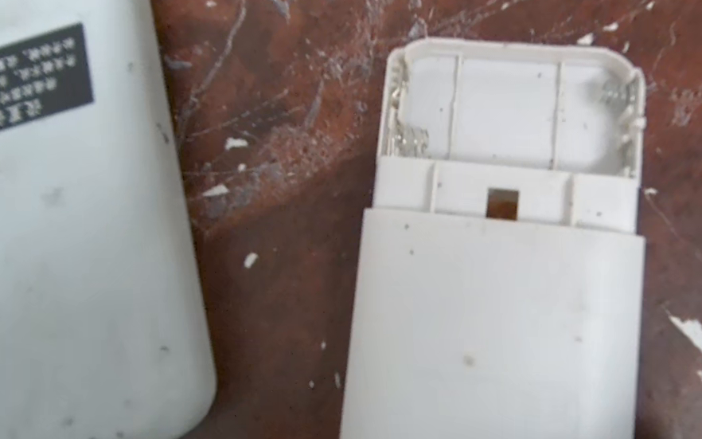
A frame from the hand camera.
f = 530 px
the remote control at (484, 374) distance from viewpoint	0.094 meters
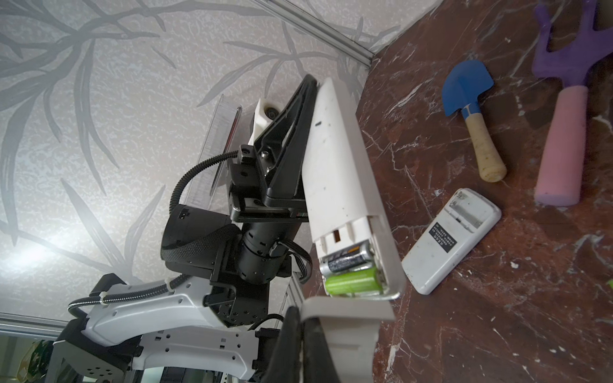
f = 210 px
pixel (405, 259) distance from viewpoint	0.315 meters
